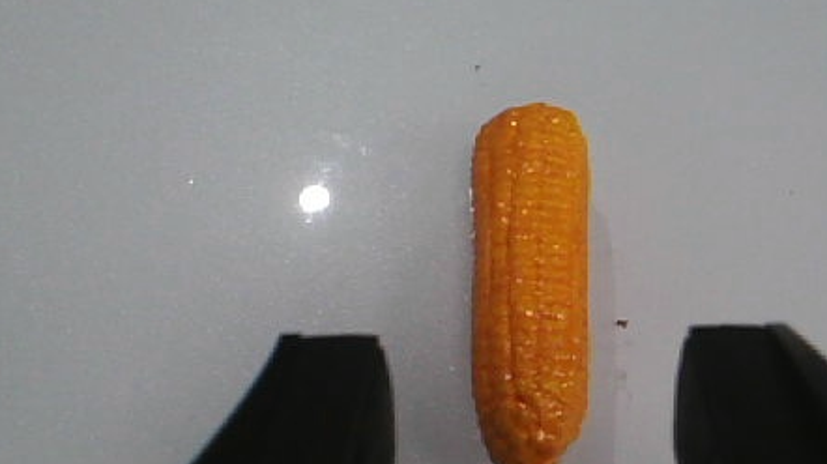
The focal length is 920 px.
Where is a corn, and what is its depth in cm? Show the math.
Pixel: (532, 150)
Edge pixels: (474, 297), (586, 297)
Size in pixels = 586 − 474 = 112 px
Real size ≈ 3.7 cm
Depth = focal length × real size ÷ size in pixels = 920 × 3.7 ÷ 112 = 30.4 cm
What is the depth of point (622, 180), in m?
0.374
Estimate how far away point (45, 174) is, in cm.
36.9
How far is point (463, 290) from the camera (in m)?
0.344
